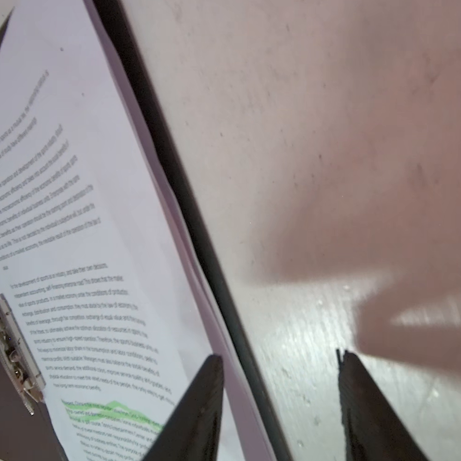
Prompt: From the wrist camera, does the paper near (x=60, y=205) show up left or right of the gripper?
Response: left

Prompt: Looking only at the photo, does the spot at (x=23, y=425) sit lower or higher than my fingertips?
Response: lower

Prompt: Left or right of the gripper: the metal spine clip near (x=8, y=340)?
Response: left

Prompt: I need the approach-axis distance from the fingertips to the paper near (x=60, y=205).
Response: 3.3 inches

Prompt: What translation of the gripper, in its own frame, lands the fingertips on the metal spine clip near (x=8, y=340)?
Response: 8.8 inches left, then 5.2 inches down, then 4.8 inches forward

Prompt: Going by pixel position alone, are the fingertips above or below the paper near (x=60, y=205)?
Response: below

